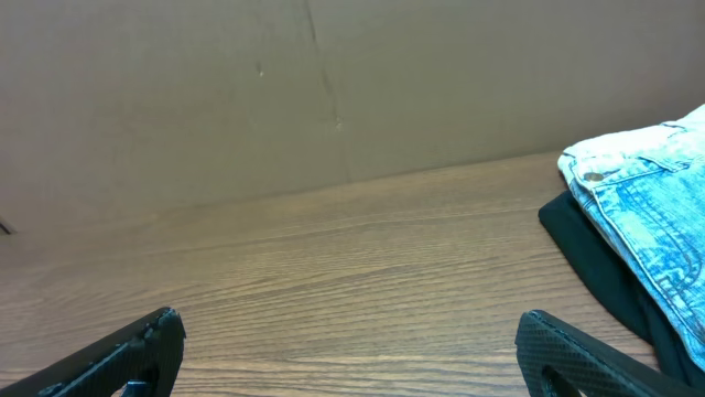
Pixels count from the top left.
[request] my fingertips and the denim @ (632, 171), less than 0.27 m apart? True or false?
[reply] False.
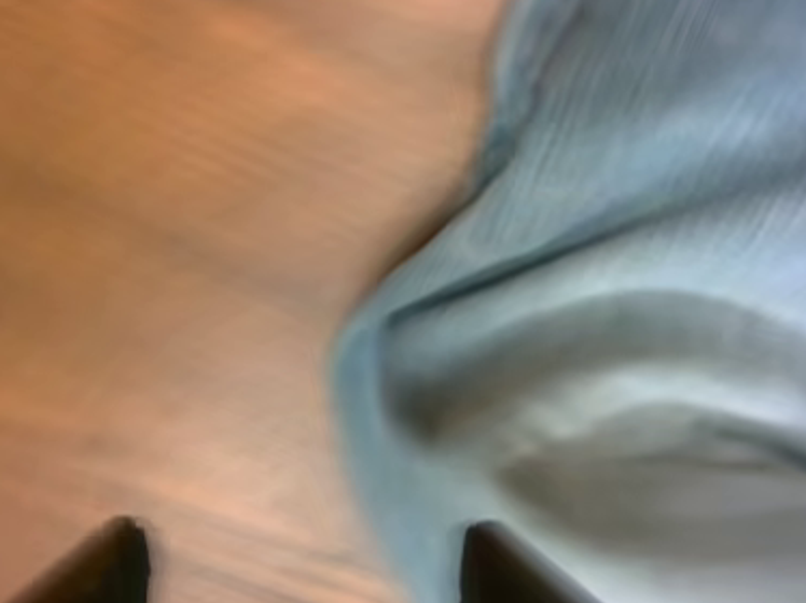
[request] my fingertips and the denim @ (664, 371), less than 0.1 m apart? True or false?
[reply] False.
